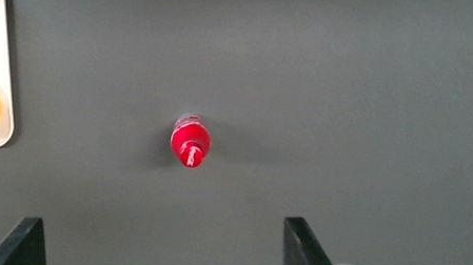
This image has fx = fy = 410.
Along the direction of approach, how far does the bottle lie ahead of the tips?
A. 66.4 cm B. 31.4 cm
B
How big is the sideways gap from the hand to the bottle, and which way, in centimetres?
right by 1.5 cm
